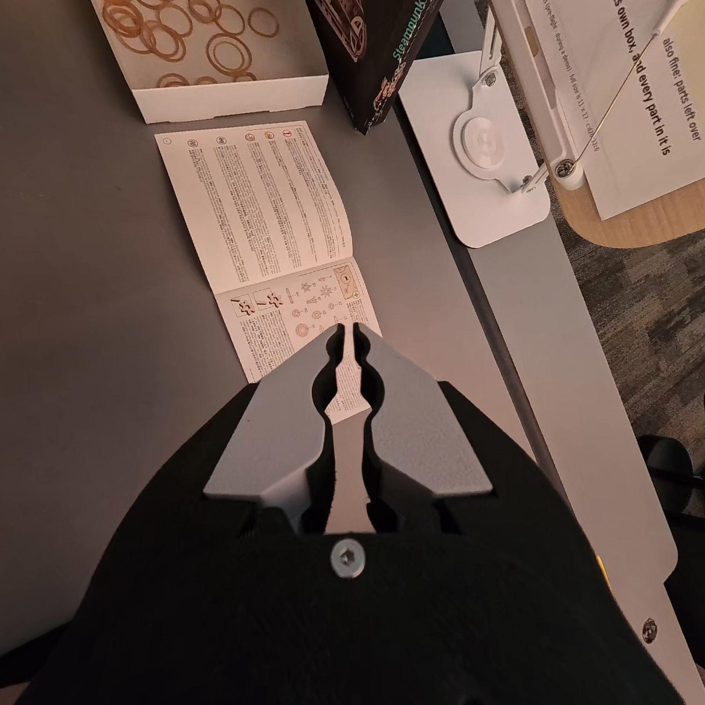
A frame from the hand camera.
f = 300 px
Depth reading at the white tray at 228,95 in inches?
Approx. 10 in

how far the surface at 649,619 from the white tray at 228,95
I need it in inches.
Approx. 35 in

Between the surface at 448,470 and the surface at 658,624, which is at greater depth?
The surface at 658,624

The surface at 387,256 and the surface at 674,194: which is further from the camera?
The surface at 387,256

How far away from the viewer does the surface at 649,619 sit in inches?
Approx. 18 in

